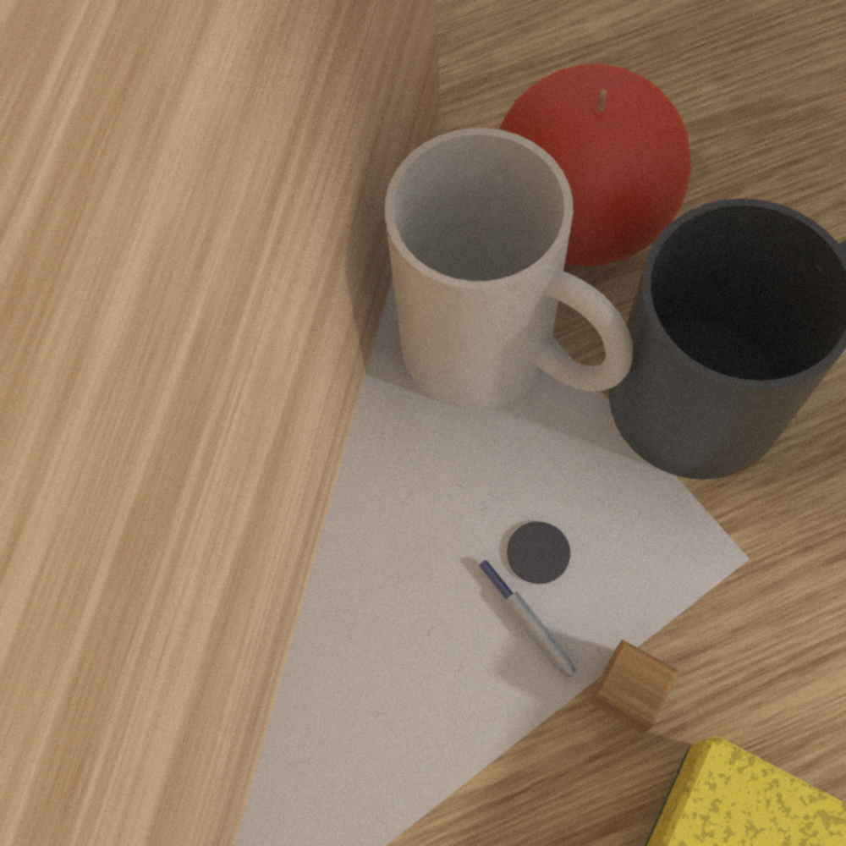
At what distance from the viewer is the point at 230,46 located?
0.769 ft

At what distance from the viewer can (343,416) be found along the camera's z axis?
443mm

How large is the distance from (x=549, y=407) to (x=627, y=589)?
84 mm

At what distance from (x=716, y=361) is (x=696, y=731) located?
0.505ft

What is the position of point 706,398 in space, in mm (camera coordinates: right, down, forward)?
(99, -9, 379)

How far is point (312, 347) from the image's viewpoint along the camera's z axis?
366 millimetres

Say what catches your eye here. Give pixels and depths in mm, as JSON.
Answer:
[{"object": "mug", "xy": [489, 233], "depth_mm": 451}, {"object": "cube", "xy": [634, 687], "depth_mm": 399}]

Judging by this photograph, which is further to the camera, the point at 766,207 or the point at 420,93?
the point at 420,93

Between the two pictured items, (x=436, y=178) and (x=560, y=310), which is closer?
(x=436, y=178)

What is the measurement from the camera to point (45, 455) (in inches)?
7.37

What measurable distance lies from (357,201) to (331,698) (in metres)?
0.190

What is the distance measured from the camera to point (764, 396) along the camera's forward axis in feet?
1.214

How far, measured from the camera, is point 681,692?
0.421m

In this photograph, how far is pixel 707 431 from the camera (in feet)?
1.326

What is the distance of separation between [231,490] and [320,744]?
0.155m

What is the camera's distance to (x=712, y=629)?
0.430m

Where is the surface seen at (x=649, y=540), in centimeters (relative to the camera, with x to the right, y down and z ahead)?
(9.2, 4.8, 44.3)
